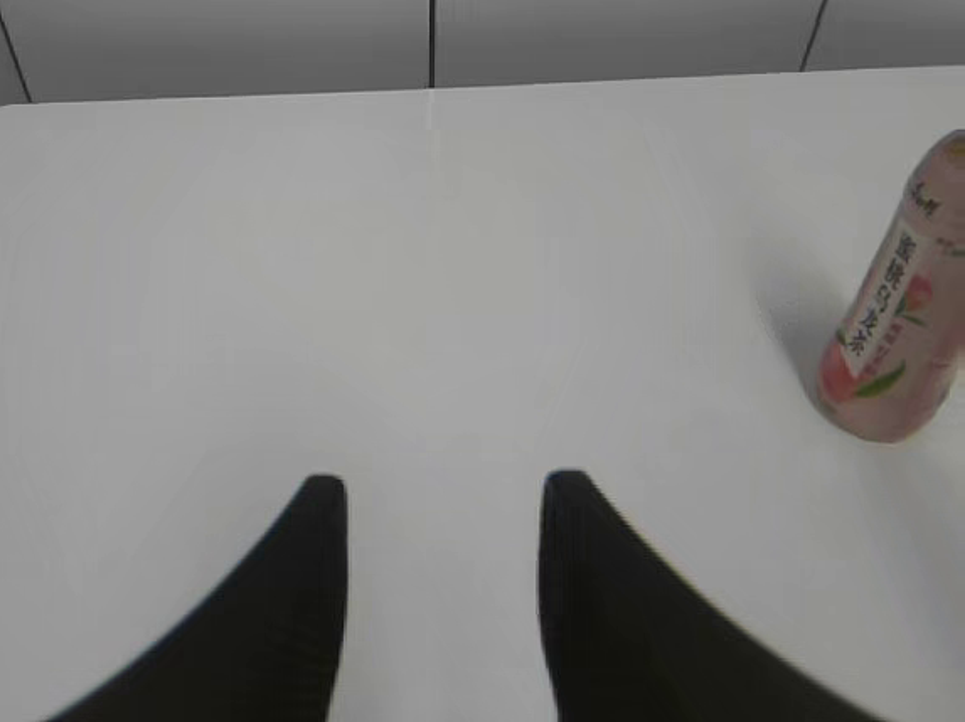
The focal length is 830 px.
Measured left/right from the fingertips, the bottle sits 0.24m right.
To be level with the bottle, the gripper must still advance 0.29m.
